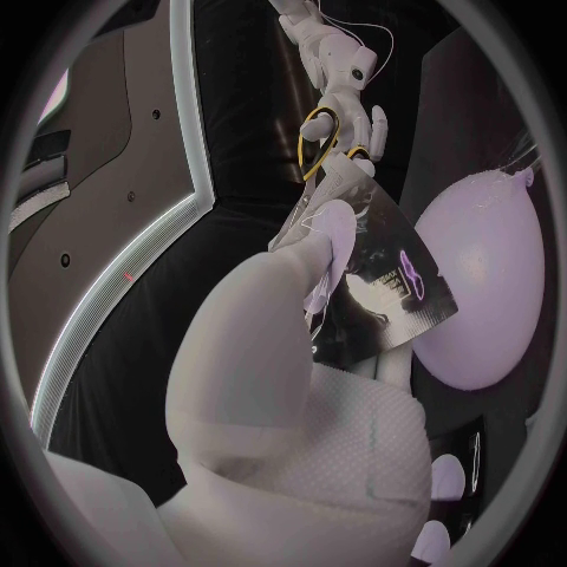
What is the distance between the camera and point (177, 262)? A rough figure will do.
108 centimetres.
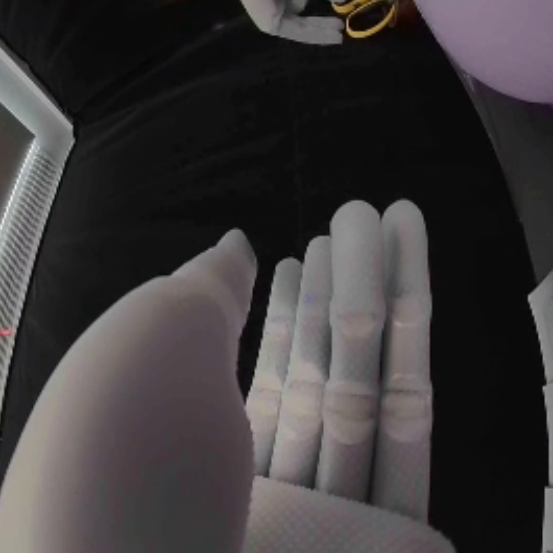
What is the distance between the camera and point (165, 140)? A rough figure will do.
103 centimetres.
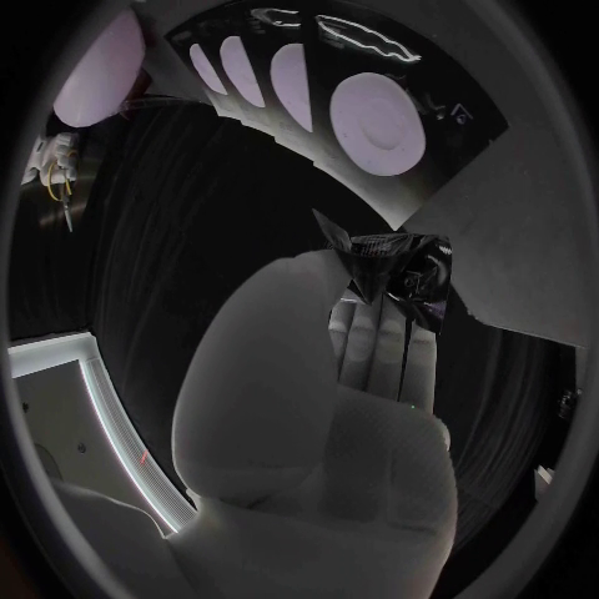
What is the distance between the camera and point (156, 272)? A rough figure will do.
66 centimetres.
